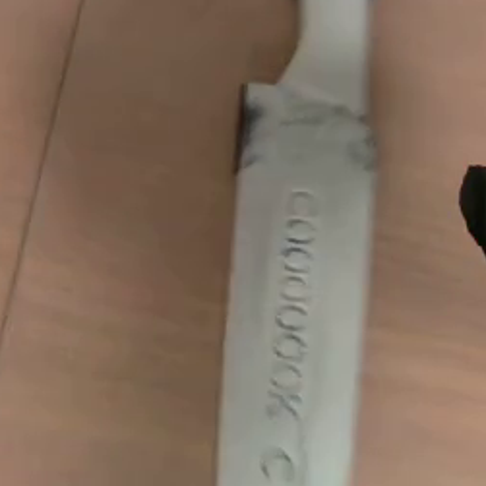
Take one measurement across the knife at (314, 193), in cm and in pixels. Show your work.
True span ~ 4.5 cm
Endpoints: (237, 188), (372, 198)
Apparent span = sqrt((372 - 237)**2 + (198 - 188)**2) = 135 px
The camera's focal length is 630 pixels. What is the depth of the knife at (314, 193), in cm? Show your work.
Depth = focal length * true span / apparent span = 630 * 4.5 / 135 = 21.0 cm
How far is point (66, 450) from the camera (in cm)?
20.1
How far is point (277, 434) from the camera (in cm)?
18.9
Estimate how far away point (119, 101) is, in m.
0.227
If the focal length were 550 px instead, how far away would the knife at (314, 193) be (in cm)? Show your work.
Depth = focal length * true span / apparent span = 550 * 4.5 / 135 = 18.3 cm
